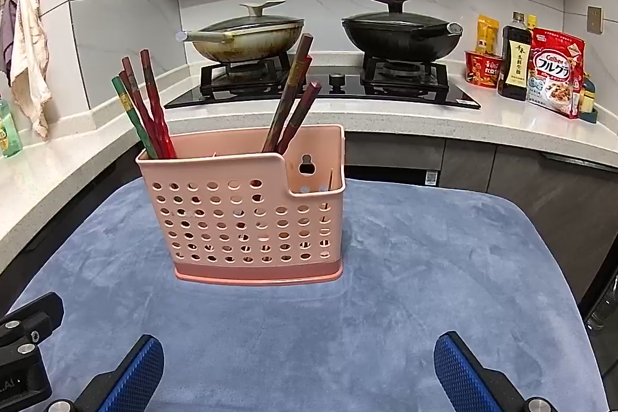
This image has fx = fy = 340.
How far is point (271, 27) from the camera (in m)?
0.69
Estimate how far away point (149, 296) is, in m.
0.33
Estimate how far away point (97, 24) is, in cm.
59.6
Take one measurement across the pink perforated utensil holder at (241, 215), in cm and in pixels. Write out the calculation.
Real span ≈ 15.7 cm
Edges: (239, 129), (247, 284)
Span in pixels = √((247 - 239)² + (284 - 129)²) = 155 px
